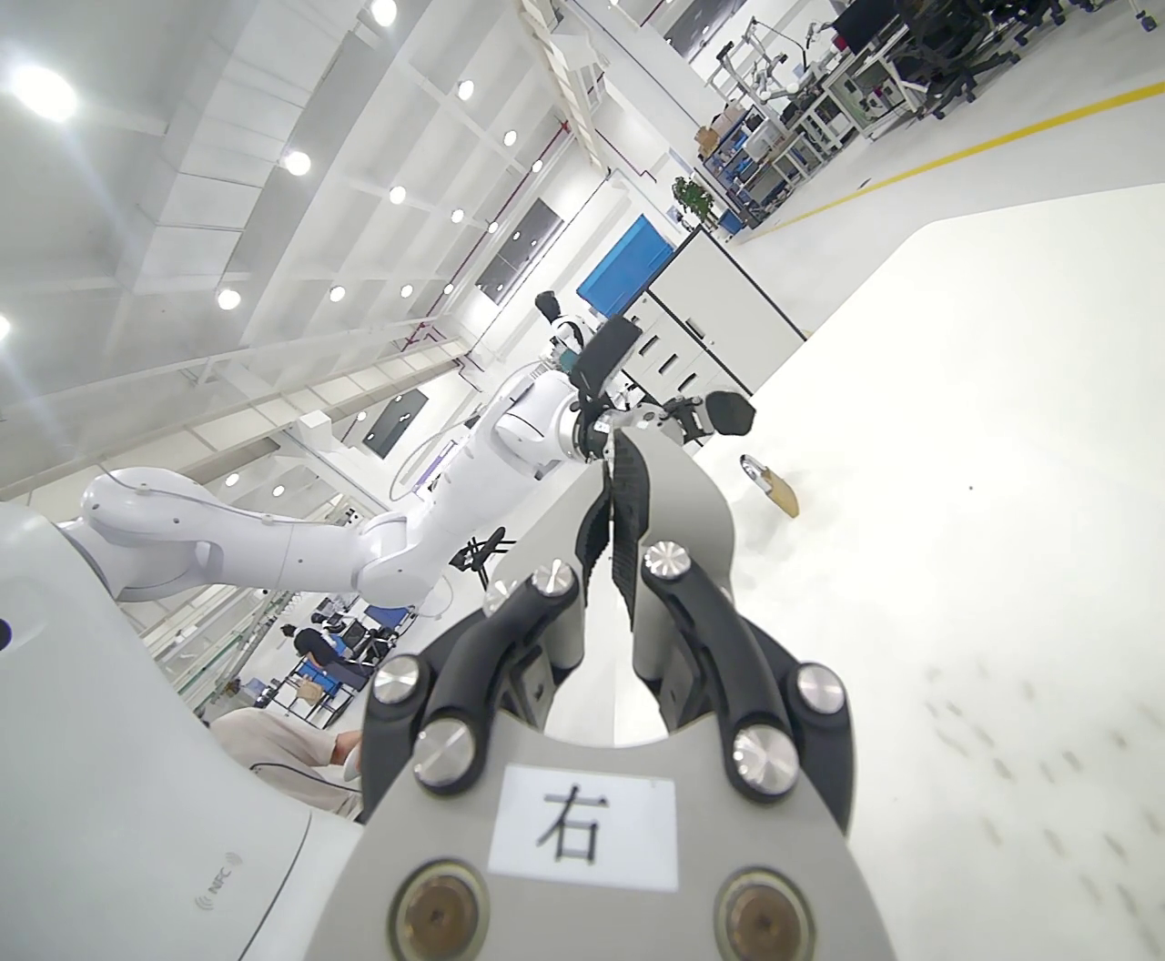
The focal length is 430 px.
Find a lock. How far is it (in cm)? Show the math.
Pixel: (773, 481)
Opposite edges: (743, 455), (799, 511)
Size in the image = √((799 − 743)² + (511 − 455)²) = 79 px
True size ≈ 6.7 cm
Depth = focal length × true size / size in the image = 430 × 6.7 / 79 = 36.5 cm
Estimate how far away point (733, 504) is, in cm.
48.0
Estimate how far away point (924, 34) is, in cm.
271.1
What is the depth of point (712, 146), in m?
4.755
